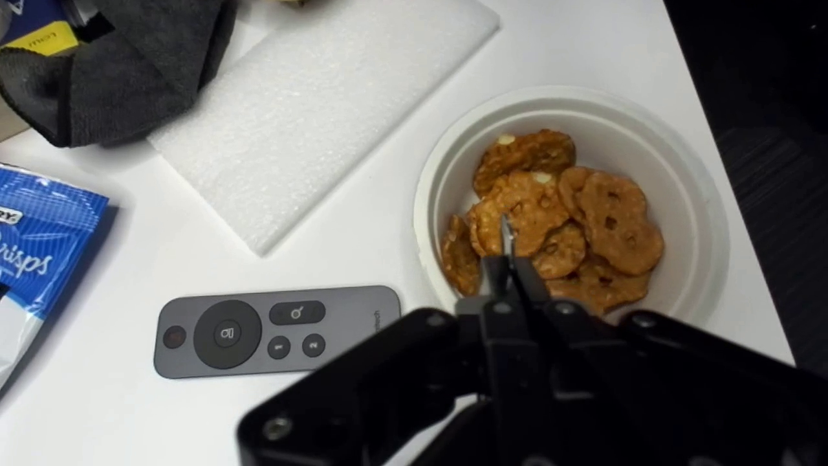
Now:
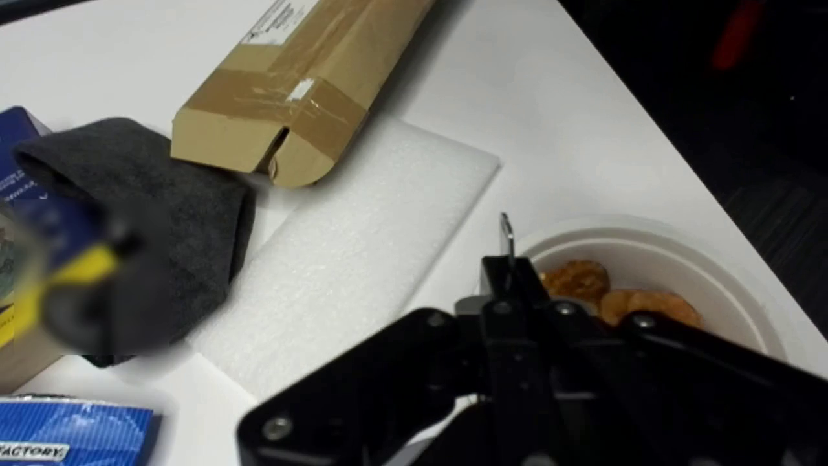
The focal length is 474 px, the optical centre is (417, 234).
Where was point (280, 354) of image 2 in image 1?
[242, 170]
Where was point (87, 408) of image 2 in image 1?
[42, 181]
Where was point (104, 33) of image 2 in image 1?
out of view
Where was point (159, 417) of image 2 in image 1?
[115, 208]
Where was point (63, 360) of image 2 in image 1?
[25, 134]
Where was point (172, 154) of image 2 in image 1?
out of view
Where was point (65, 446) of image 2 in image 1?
[18, 213]
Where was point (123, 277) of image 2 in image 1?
[85, 58]
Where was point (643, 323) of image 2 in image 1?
on the gripper
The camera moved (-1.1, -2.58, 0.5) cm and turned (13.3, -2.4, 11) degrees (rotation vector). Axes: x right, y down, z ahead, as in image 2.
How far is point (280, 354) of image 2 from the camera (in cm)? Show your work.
Match in image 1: (242, 170)
Lens distortion: small
Corrected for the turn = (242, 170) rotated by (-13.3, 2.4, -11) degrees = (265, 312)
Disparity in y = 312 - 354 = -42 px
Pixels from centre = 312 - 234 = 78 px
Depth = (focal length · move down - pixels from centre · move ahead) / disparity = (474 · (-2.58) - 78 · 0.5) / (-42) = (-1222.92 - 39) / (-42) = -1261.92 / (-42) = 30.0 cm
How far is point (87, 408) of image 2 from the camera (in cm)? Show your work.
Match in image 1: (42, 181)
Lens distortion: small
Corrected for the turn = (42, 181) rotated by (-13.3, 2.4, -11) degrees = (74, 361)
Disparity in y = 361 - 408 = -47 px
Pixels from centre = 361 - 234 = 127 px
Depth = (focal length · move down - pixels from centre · move ahead) / disparity = (474 · (-2.58) - 127 · 0.5) / (-47) = (-1222.92 - 63.5) / (-47) = -1286.42 / (-47) = 27.4 cm
